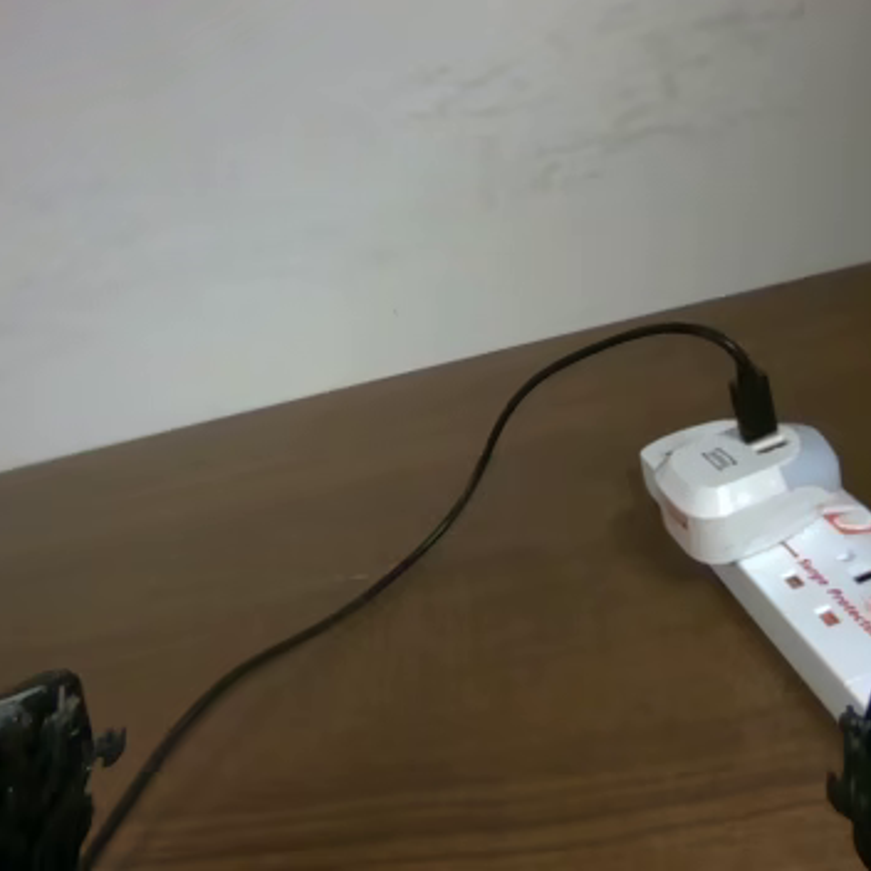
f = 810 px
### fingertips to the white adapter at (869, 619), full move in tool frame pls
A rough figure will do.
Move 14cm to the right, 11cm down and 16cm forward.

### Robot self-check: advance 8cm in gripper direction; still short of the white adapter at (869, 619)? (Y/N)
Y

